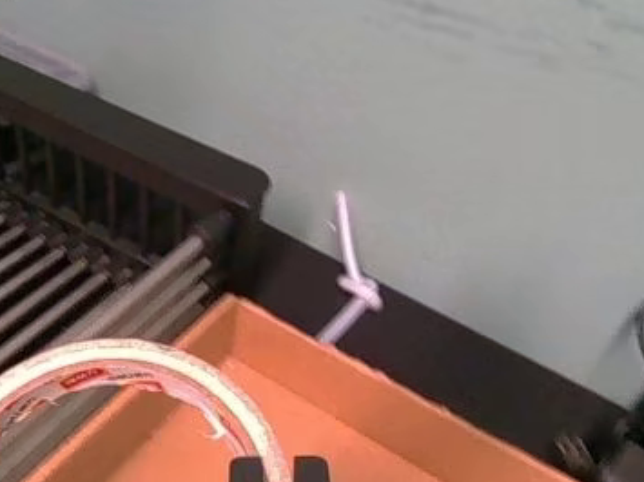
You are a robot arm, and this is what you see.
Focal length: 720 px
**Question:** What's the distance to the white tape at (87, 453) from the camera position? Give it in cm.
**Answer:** I'd say 27.3 centimeters.

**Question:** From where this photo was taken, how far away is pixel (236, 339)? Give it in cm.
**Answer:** I'd say 35.5 centimeters.

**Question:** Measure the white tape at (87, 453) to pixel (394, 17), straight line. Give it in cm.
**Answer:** Best guess: 24.7 centimeters.

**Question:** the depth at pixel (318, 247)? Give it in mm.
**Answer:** Somewhere near 452 millimeters.

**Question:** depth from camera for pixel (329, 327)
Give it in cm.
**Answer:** It's about 38.6 centimeters away.

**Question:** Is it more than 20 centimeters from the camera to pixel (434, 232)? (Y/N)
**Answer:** Y

